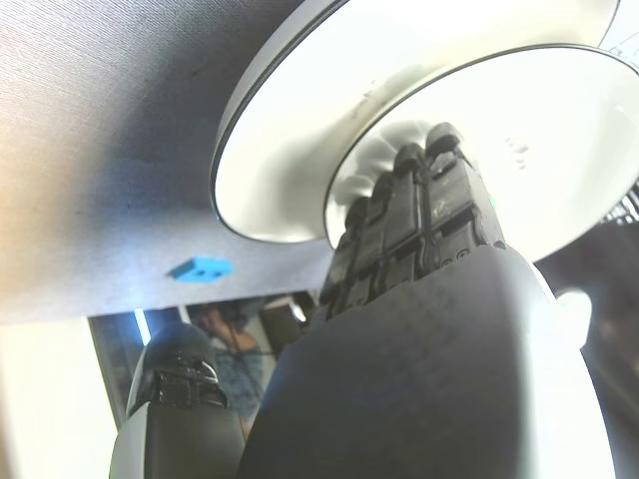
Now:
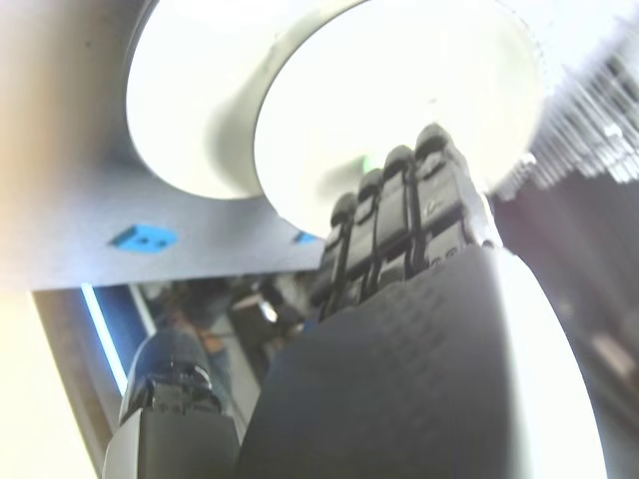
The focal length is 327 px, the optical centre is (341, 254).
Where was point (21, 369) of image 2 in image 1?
[68, 376]
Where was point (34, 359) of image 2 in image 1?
[81, 366]
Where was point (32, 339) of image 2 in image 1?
[80, 346]
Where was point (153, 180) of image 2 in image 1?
[219, 220]
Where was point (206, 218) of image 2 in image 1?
[262, 249]
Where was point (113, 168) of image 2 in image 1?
[182, 211]
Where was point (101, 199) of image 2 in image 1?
[166, 238]
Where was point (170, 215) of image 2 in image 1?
[229, 248]
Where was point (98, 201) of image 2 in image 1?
[163, 240]
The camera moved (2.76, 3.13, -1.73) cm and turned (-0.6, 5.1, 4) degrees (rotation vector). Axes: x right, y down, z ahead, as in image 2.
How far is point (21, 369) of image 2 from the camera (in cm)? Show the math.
Same point in image 1: (68, 376)
Lens distortion: too large to triangulate
Estimated depth: about 39.2 cm
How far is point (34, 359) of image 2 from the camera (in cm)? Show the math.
Same point in image 1: (81, 366)
Lens distortion: too large to triangulate
Estimated depth: about 40.5 cm
